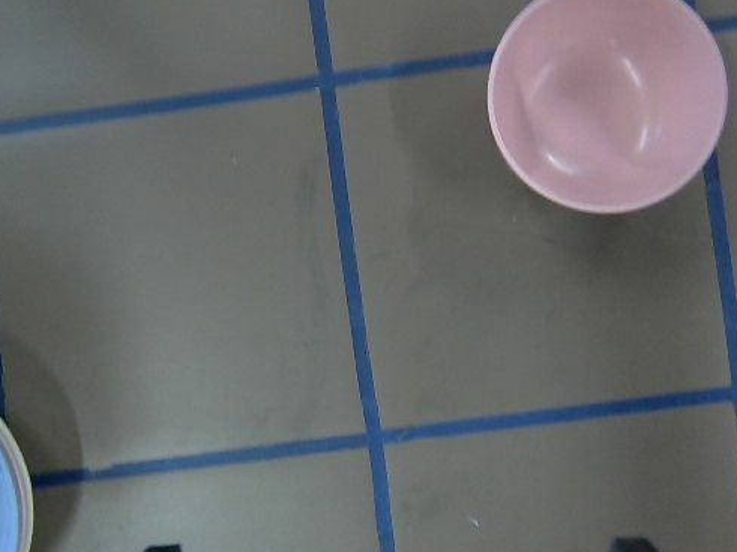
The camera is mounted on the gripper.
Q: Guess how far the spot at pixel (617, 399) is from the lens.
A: It's roughly 45.4 cm from the lens.
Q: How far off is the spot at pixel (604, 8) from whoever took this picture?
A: 43.7 cm.
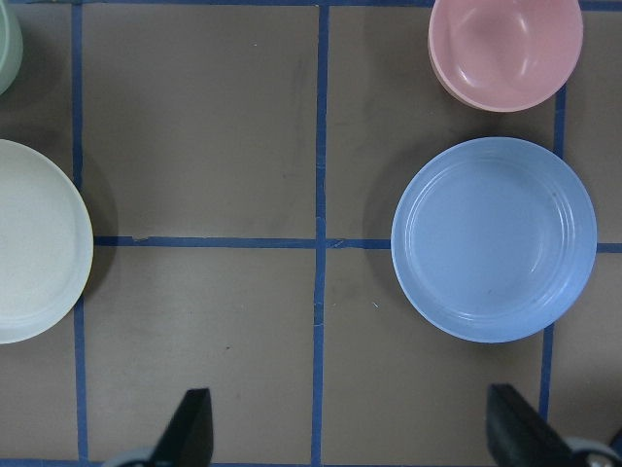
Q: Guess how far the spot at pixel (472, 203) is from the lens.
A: It's roughly 45.7 cm from the lens.
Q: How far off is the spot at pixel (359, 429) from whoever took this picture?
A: 47.5 cm.
